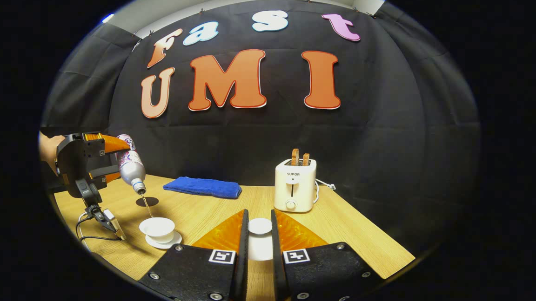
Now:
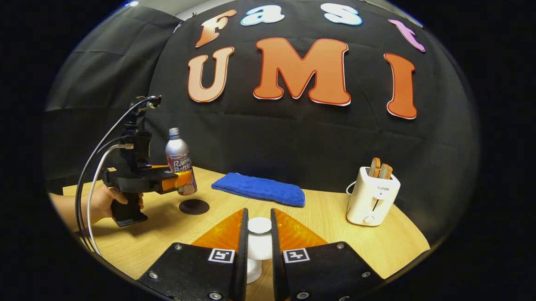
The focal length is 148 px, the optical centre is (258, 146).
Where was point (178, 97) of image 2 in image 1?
[134, 114]
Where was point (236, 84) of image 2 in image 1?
[176, 100]
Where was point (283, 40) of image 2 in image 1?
[211, 57]
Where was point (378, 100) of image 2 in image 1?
[295, 96]
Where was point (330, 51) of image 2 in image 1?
[248, 60]
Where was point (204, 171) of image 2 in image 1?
[157, 177]
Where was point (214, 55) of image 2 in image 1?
[160, 75]
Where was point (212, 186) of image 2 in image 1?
[163, 187]
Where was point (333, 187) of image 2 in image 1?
[265, 180]
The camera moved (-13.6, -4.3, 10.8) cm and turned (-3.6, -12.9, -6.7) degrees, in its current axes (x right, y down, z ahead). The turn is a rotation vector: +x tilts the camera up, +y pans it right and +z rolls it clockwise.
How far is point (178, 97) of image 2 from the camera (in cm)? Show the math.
Match in image 1: (134, 114)
Lens distortion: too large to triangulate
Depth by eye ≈ 71.7 cm
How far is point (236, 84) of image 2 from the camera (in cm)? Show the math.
Match in image 1: (176, 100)
Lens distortion: too large to triangulate
Depth by eye ≈ 57.9 cm
